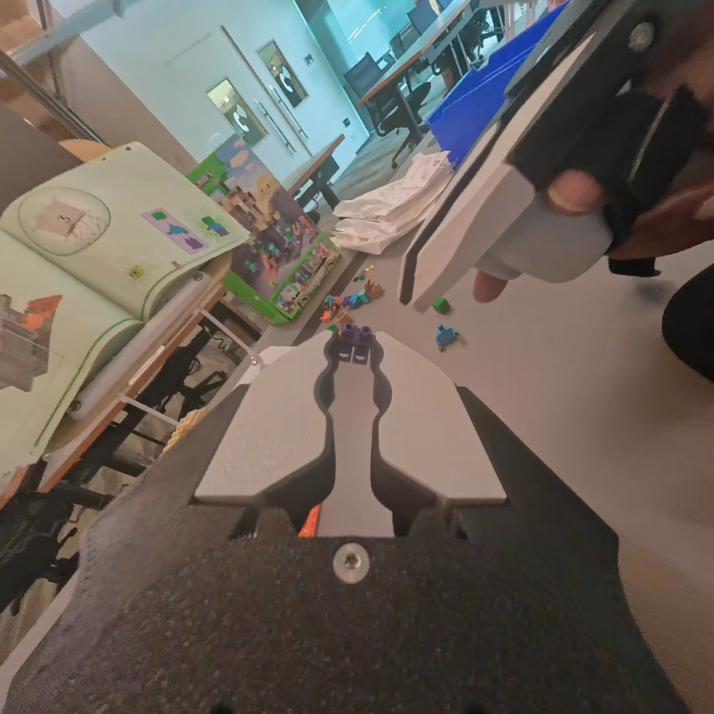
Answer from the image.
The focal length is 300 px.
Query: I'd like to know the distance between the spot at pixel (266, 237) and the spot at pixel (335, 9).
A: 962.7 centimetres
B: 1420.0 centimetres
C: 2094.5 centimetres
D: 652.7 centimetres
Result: D
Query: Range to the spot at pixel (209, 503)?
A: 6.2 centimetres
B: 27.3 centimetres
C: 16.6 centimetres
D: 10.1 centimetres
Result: A
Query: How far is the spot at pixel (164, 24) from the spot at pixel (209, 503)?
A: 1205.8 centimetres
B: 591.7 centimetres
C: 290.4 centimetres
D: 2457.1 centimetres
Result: B
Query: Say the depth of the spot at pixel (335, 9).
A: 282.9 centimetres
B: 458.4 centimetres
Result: B
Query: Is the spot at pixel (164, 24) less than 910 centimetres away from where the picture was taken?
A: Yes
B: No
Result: A
